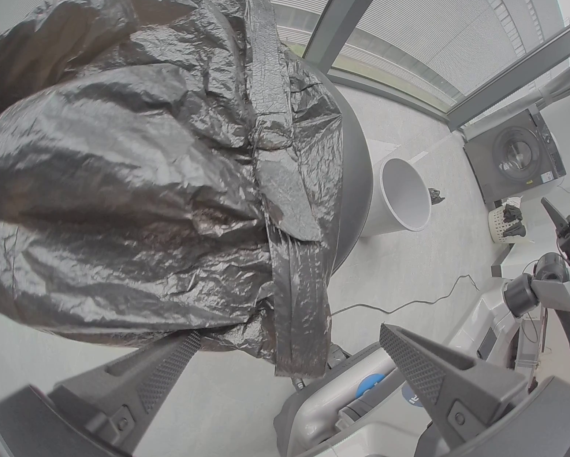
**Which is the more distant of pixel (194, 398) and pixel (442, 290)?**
pixel (442, 290)

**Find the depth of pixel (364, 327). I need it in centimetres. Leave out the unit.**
57.8

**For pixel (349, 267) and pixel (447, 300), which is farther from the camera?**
pixel (447, 300)

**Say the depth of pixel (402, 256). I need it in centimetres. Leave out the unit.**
71.2

